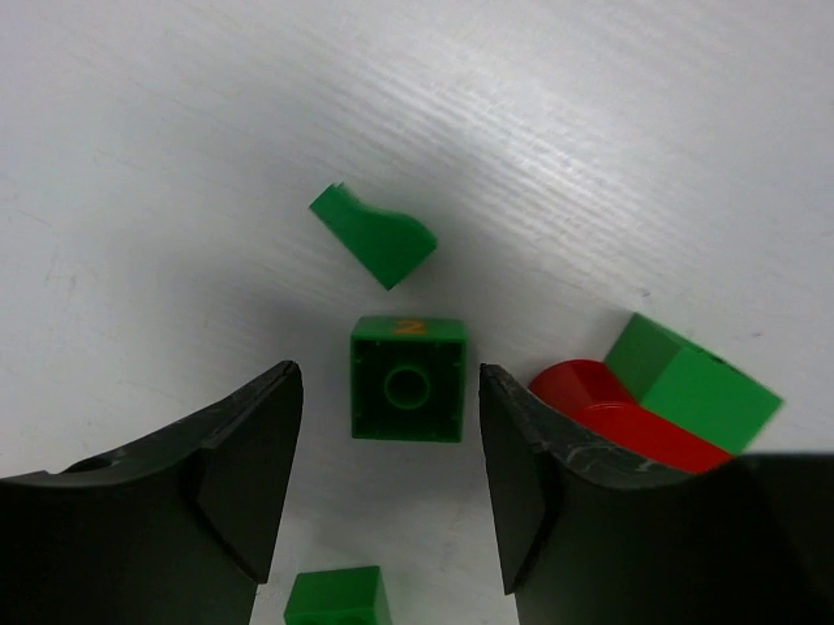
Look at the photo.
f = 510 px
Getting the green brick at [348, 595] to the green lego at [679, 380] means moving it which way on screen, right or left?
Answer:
right
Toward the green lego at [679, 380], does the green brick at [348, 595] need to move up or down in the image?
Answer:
up
